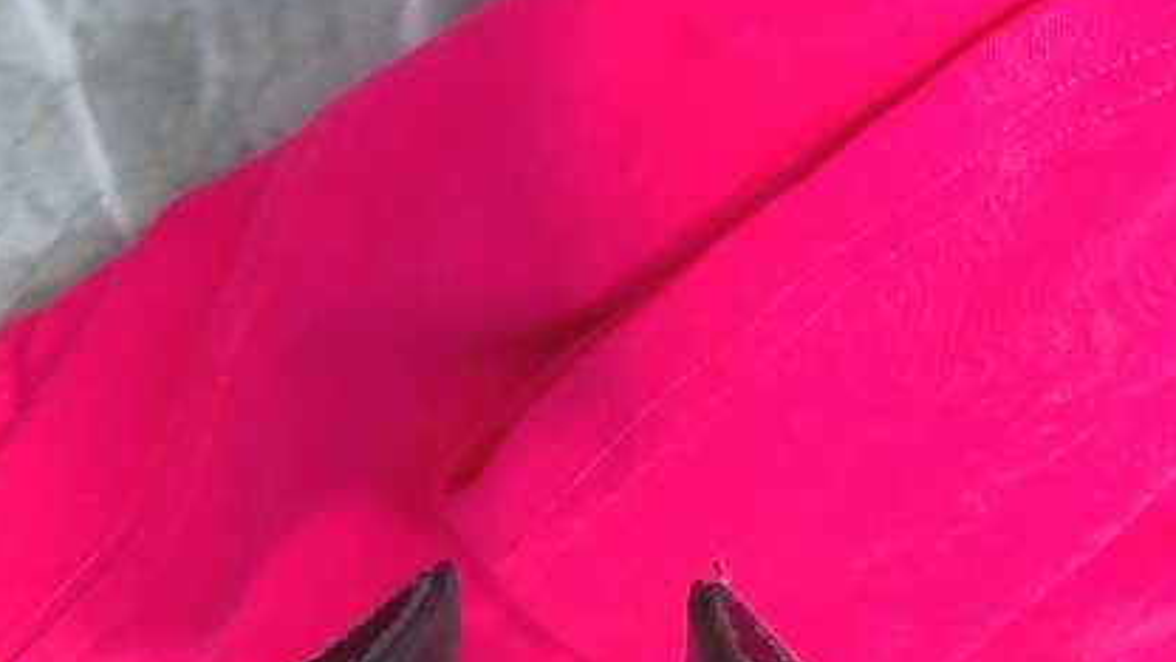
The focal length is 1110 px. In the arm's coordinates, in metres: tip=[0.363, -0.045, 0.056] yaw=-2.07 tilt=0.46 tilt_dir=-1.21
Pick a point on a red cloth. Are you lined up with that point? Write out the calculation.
Red cloth: pixel (968, 233)
Spot straight below the gripper: (516, 485)
Error right in the picture ~ 0.074 m
Error up in the picture ~ 0.035 m
Picture right, in the arm's axes = (cos(yaw), sin(yaw)) = (cos(-2.07), sin(-2.07)) = (-0.479, -0.878)
Picture up, in the arm's axes = (-sin(yaw), cos(yaw)) = (0.878, -0.479)
Move = error right * picture right + error up * picture up = 0.074 * (-0.479, -0.878) + 0.035 * (0.878, -0.479) = (-0.005, -0.082) m
Target = tip + move = (0.363, -0.045) + (-0.005, -0.082) = (0.358, -0.127) m
Distance to move = sqrt((-0.005)**2 + (-0.082)**2) = 0.082 m
Lined up (within 0.02 m)? 0.082 >= 0.02, so no
